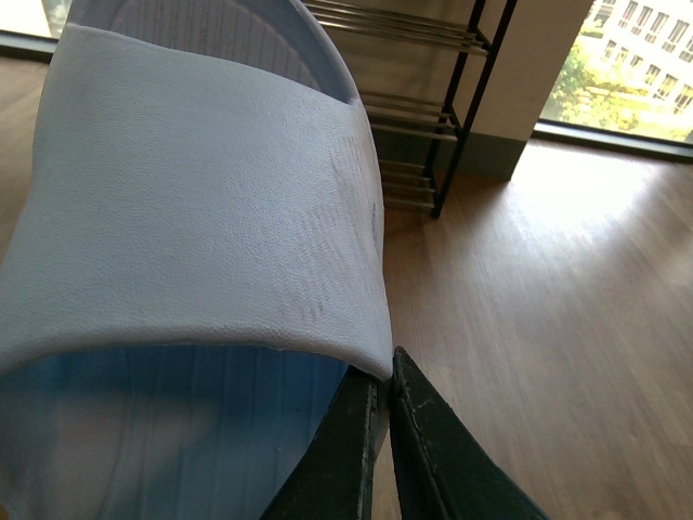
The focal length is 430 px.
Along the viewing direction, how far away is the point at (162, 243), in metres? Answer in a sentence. Relative to the camera, the point at (162, 243) sits at a depth of 0.070 metres.
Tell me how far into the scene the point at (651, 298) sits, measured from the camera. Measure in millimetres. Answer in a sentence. The distance between the lens and the point at (651, 298) is 869 millimetres.
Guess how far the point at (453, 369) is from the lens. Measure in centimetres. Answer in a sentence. The point at (453, 369) appears at a camera distance of 66.0 centimetres.
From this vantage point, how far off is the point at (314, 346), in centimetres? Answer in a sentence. Seen from the camera, the point at (314, 346) lies at a depth of 7.4 centimetres.
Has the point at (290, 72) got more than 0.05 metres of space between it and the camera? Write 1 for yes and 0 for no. 1
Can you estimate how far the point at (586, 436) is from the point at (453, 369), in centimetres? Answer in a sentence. A string stretched from the point at (453, 369) to the point at (586, 436) would measure 20.5 centimetres.
